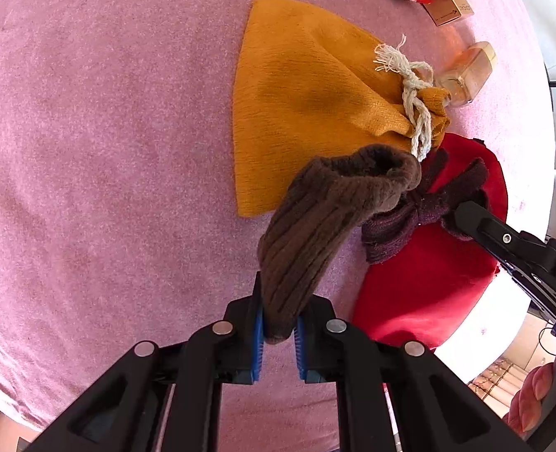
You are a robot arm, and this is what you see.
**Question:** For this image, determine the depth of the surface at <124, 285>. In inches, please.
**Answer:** It's 4.6 inches away.

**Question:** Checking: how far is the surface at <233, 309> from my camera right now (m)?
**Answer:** That's 0.091 meters.

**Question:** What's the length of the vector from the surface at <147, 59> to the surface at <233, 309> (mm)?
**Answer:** Estimated: 127 millimeters.

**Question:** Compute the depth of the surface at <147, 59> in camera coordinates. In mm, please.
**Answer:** 98 millimeters.

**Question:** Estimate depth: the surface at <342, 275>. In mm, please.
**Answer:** It's 154 millimeters away.

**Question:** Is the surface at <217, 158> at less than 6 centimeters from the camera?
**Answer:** no

